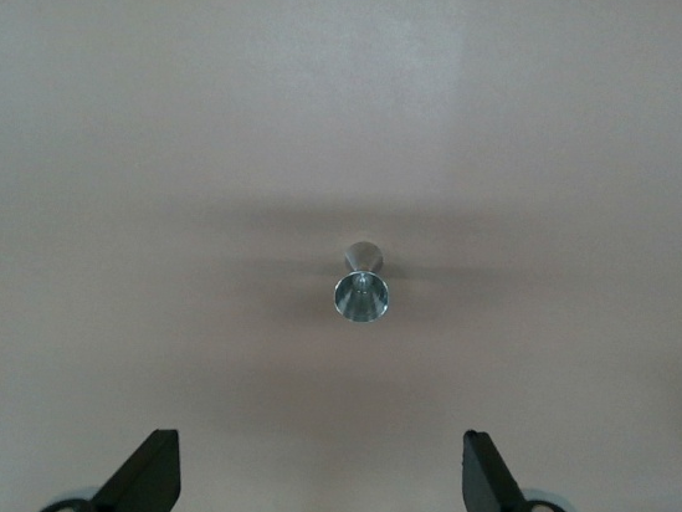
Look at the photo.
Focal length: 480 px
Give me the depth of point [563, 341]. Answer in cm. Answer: around 53.2 centimeters
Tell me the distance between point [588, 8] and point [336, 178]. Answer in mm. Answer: around 286 millimeters
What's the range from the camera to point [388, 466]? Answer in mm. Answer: around 591 millimeters
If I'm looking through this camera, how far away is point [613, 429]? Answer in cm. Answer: around 55.8 centimeters
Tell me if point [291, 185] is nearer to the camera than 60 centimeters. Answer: yep
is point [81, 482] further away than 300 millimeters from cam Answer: yep
